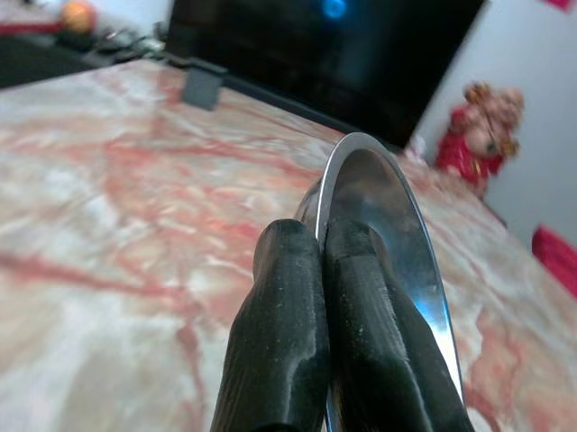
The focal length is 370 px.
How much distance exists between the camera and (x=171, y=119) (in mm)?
582

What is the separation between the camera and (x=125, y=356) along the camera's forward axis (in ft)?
0.730

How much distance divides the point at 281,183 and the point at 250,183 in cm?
5.6

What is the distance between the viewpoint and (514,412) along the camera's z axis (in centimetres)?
30.9

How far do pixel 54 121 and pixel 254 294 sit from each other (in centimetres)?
48.2

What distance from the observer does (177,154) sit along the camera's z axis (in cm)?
48.1

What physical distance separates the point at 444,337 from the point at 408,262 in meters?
0.048

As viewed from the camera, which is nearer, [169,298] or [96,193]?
[169,298]

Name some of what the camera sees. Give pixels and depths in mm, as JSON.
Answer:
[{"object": "bowl", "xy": [384, 207], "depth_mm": 212}]

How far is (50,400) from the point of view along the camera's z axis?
18.9 cm

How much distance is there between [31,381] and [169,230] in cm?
16.8

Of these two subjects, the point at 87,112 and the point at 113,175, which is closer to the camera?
the point at 113,175

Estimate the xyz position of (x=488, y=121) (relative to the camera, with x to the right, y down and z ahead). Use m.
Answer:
(0.772, -0.374, 1.416)

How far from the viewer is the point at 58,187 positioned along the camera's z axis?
1.094ft

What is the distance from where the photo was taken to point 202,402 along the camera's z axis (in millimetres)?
217

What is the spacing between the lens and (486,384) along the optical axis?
32.6 cm

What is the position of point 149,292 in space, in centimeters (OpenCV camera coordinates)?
(-10.7, 5.7, 27.3)

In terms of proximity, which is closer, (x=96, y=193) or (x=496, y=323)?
(x=96, y=193)
